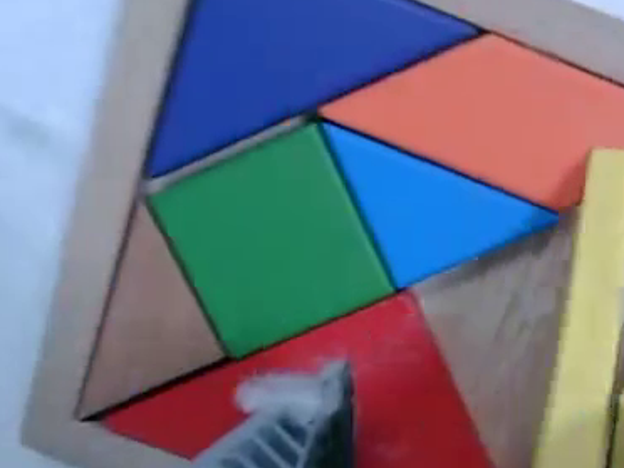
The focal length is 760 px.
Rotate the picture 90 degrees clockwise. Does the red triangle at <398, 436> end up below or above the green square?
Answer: below
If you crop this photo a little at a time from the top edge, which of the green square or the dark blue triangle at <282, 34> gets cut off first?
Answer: the dark blue triangle
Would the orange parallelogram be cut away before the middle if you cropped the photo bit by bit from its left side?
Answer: no
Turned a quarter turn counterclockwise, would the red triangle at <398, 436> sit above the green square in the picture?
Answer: yes
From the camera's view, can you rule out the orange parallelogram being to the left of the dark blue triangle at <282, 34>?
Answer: yes
